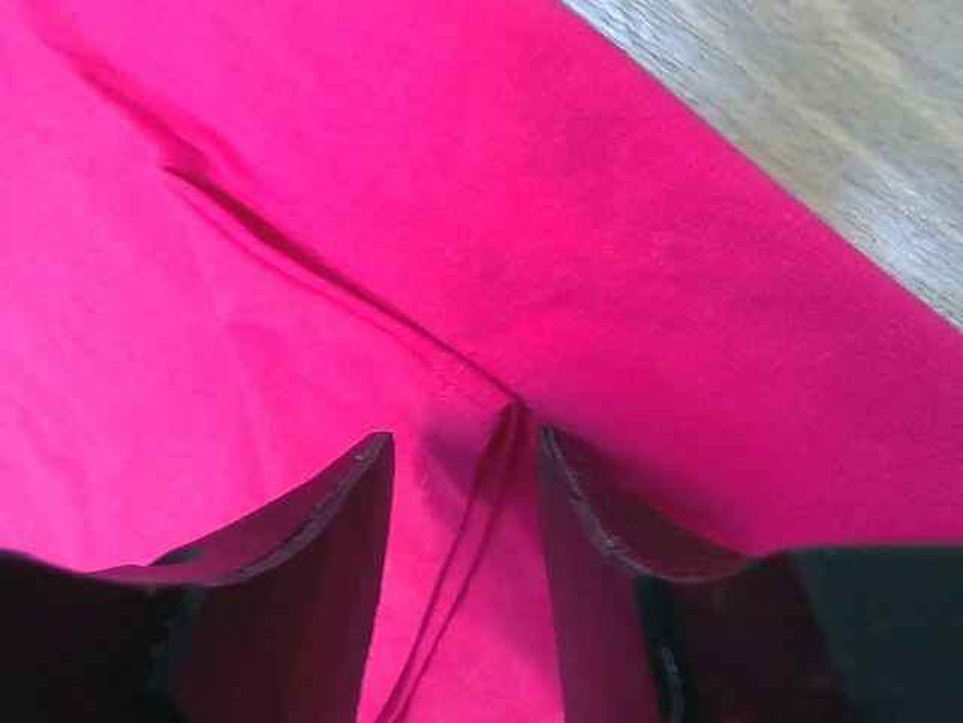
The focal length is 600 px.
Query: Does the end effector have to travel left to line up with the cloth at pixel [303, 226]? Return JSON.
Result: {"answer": true}
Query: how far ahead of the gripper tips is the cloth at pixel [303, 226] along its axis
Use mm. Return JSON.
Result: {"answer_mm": 47}
